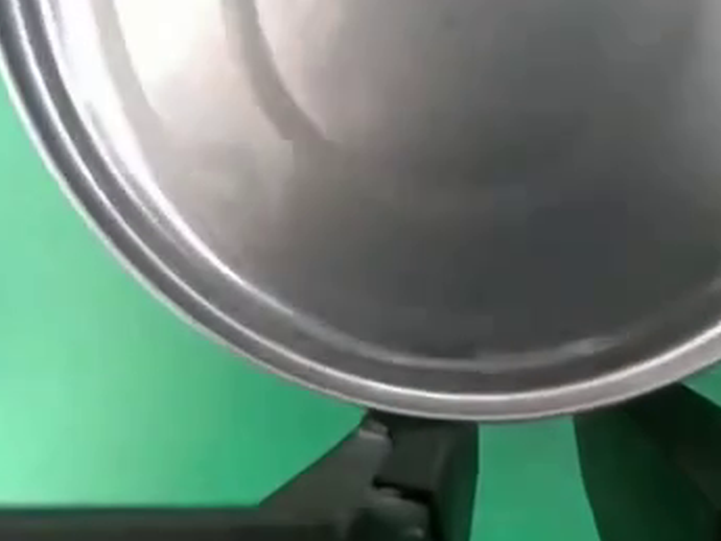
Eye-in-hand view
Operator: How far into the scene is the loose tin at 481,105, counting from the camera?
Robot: 8.5 cm
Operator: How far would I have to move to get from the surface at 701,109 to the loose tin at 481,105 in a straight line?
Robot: 2.7 cm
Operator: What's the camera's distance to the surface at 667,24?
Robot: 7.7 cm
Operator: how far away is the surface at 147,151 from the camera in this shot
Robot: 9.8 cm
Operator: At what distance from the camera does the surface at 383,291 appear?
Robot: 9.3 cm
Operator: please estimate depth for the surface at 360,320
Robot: 9.4 cm
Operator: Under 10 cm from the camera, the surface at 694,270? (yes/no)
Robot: Yes
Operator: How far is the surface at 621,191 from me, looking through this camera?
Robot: 8.3 cm
